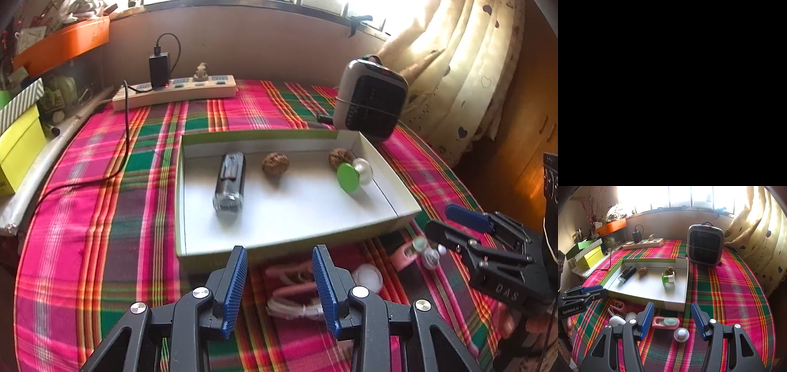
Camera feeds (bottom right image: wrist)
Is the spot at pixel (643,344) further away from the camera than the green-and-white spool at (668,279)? no
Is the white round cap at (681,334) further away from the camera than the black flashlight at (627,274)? no
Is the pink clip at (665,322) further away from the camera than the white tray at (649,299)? no
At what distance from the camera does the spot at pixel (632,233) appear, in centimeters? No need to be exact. approx. 42 centimeters
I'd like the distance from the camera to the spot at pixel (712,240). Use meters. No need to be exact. approx. 0.21 meters
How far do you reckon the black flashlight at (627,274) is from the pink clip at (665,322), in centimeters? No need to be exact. approx. 19 centimeters
